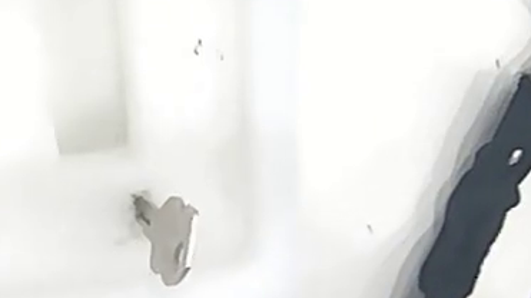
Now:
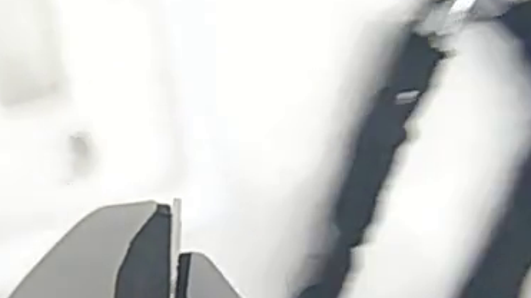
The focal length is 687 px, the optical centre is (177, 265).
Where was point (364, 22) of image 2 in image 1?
[474, 73]
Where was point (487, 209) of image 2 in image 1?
out of view
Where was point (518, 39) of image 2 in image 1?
out of view
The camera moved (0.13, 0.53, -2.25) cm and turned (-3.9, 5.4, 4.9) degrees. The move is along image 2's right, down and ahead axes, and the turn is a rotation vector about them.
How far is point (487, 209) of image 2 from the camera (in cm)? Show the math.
Same point in image 1: out of view, so can't triangulate
Estimated depth: about 34.8 cm
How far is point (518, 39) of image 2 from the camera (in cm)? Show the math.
Same point in image 1: out of view, so can't triangulate
Estimated depth: about 29.9 cm
